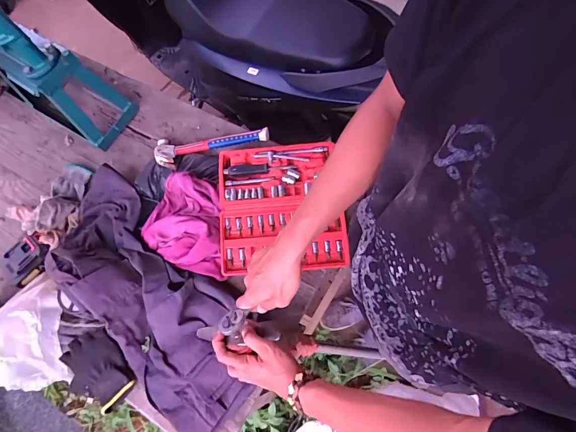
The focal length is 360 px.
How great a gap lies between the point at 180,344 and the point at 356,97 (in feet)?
2.10

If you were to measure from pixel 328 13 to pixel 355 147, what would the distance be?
2.067ft

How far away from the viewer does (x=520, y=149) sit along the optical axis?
0.21 m

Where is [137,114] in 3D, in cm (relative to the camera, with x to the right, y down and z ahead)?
(-36.5, -24.6, 87.6)

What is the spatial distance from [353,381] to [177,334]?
80.7 centimetres

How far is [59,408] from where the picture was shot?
3.931 ft

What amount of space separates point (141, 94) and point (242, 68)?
28.6cm

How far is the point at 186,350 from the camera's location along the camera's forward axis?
25.49 inches

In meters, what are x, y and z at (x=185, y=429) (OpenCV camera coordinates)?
(-0.174, 0.362, 0.612)

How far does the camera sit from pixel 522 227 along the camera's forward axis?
0.716 feet

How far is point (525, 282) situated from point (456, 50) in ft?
0.53

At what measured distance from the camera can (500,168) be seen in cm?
22.5

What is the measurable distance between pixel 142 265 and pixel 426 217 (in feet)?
1.73

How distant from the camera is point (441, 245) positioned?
322 mm

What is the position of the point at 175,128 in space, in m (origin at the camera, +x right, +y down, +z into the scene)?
(-0.266, -0.207, 0.856)

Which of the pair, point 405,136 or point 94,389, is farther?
point 94,389

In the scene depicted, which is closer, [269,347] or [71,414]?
[269,347]

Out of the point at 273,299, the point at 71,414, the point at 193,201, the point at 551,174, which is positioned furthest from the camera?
the point at 71,414

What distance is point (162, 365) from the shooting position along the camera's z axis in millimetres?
650

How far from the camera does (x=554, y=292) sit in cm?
20.2

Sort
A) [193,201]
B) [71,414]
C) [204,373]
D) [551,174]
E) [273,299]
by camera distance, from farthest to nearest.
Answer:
[71,414] → [193,201] → [204,373] → [273,299] → [551,174]

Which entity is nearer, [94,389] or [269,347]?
[269,347]

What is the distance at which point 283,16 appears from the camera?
3.013ft
